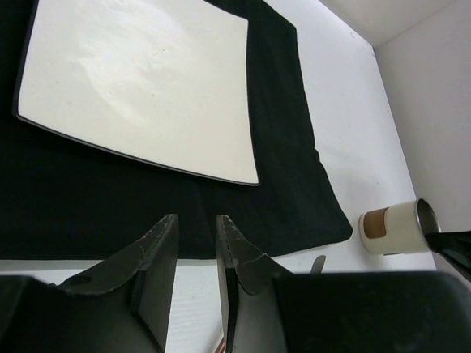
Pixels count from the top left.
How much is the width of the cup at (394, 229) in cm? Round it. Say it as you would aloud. seven centimetres
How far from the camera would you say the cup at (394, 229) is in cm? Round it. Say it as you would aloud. forty-four centimetres
